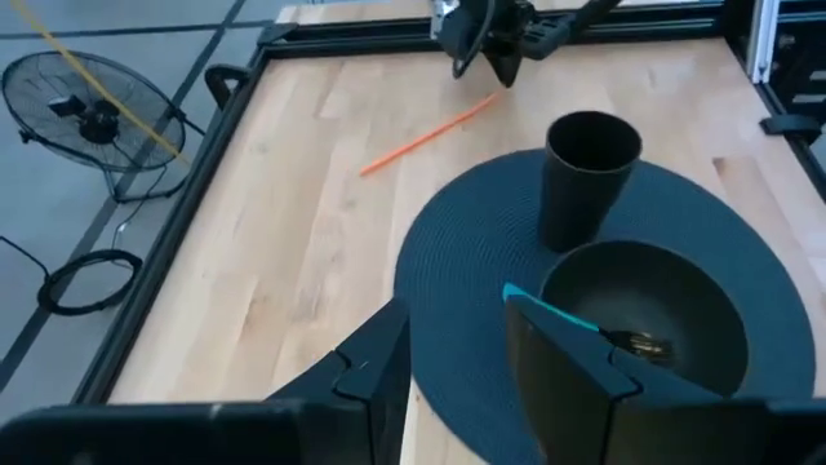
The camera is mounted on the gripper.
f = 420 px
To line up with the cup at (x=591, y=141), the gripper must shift right.
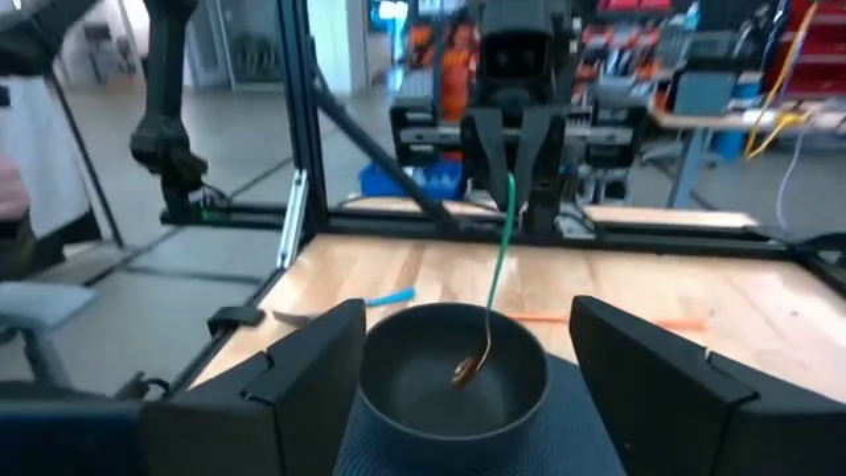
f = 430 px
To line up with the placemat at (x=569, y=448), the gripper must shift right.
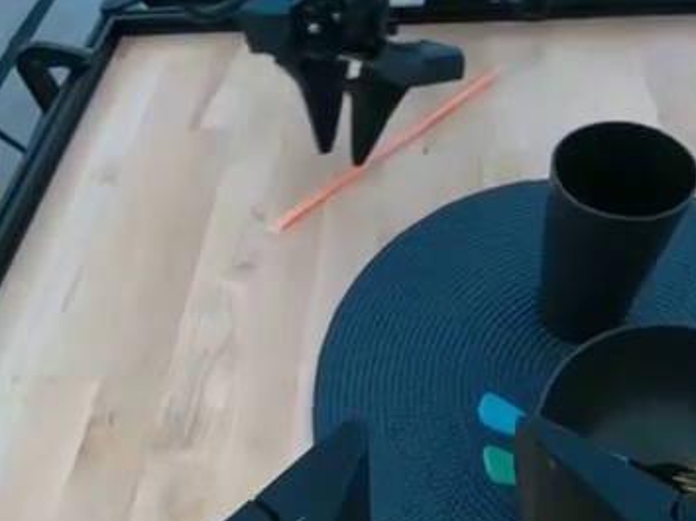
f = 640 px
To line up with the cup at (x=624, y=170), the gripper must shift right.
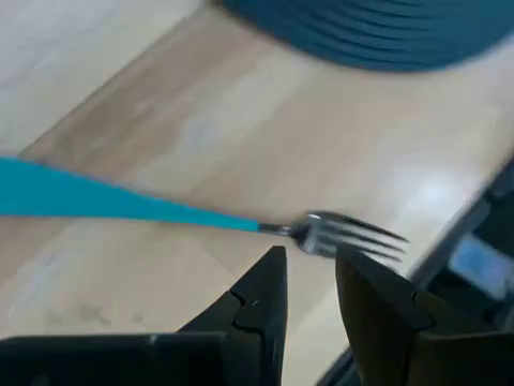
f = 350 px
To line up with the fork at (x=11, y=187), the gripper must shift left.
